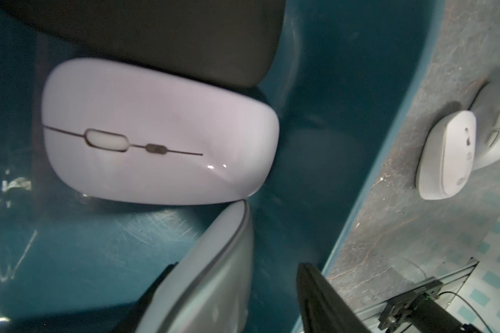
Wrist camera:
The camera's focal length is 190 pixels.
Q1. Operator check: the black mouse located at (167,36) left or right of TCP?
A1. left

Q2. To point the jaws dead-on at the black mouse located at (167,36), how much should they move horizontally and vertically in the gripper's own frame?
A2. 0.026 metres left / 0.096 metres up

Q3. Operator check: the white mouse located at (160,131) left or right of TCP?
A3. left

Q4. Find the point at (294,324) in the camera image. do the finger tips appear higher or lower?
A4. higher

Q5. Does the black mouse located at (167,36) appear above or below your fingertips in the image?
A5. above

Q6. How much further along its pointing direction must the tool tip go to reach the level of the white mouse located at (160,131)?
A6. roughly 0.017 metres

